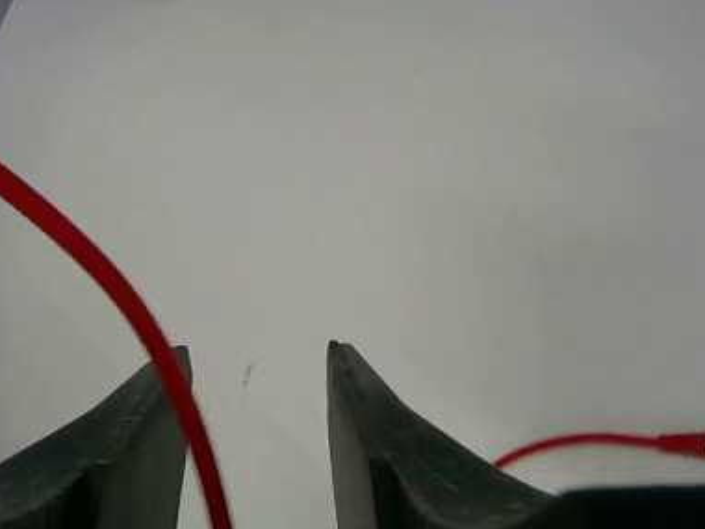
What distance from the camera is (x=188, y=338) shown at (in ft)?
1.130

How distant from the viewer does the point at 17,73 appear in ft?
1.769

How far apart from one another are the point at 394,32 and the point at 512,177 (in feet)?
0.322

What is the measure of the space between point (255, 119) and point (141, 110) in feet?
0.323

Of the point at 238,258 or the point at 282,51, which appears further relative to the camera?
the point at 282,51

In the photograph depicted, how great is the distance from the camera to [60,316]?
1.347 feet

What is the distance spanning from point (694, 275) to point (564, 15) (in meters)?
0.111

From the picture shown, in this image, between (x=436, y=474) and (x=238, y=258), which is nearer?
(x=436, y=474)

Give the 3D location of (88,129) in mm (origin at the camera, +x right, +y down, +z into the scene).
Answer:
(-168, -86, 453)

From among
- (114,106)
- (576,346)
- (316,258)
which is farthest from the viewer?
(114,106)

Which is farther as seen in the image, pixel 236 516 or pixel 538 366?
pixel 236 516

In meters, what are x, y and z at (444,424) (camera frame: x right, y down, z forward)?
(0.031, 0.055, 0.258)

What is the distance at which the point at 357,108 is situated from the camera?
326mm

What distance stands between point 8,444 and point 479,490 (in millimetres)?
397

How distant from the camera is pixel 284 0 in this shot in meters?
0.377

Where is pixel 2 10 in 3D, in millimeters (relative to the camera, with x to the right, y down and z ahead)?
(-323, -235, 648)

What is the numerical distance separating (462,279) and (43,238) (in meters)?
0.294

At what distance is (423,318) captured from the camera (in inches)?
10.83

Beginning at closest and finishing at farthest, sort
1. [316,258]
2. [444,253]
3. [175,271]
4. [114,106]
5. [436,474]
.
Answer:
[436,474] < [444,253] < [316,258] < [175,271] < [114,106]

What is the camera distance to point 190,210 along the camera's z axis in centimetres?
37.1

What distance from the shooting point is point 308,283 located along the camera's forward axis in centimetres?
31.1

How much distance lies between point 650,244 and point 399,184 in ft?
0.329

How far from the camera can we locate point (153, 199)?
39.2 cm
